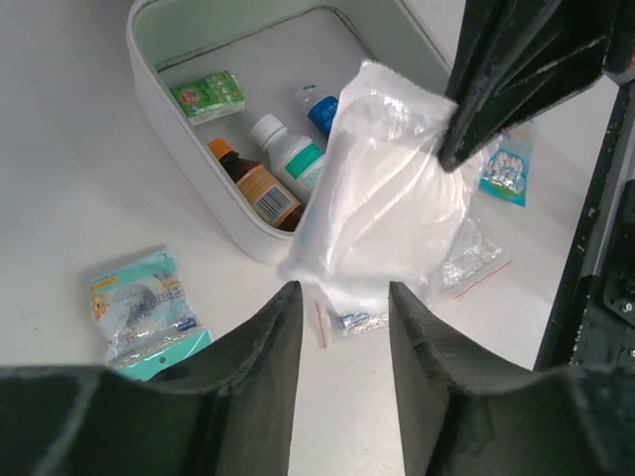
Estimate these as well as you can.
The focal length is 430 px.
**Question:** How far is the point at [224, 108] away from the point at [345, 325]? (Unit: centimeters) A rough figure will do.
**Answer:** 22

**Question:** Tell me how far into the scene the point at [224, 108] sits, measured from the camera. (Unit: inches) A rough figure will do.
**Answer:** 15

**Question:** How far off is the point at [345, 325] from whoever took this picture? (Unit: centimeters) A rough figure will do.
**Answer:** 39

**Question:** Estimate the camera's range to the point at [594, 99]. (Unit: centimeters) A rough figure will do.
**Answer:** 58

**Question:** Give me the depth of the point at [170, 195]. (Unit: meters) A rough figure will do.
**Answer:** 0.38

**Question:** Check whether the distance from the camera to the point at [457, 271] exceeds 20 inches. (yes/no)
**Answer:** No

